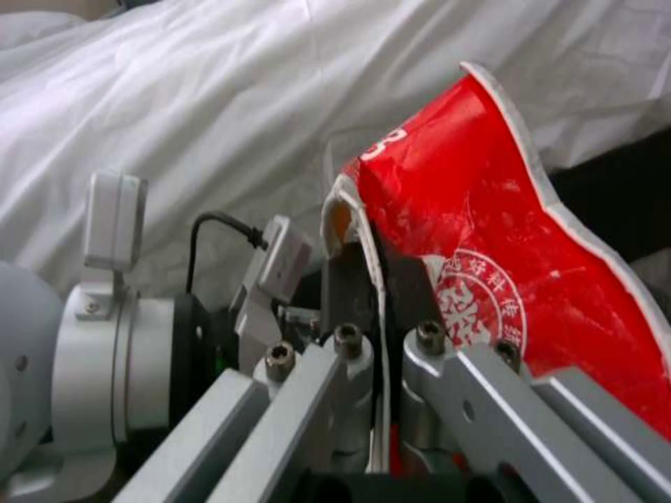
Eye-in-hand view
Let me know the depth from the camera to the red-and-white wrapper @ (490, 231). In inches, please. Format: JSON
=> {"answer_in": 5.5}
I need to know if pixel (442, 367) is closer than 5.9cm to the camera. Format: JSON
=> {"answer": false}
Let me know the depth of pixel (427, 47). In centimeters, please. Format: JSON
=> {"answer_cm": 32.5}
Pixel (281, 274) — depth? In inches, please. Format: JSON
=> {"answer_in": 9.7}
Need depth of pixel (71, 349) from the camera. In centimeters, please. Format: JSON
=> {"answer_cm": 18.5}
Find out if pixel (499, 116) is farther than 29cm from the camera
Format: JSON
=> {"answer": false}
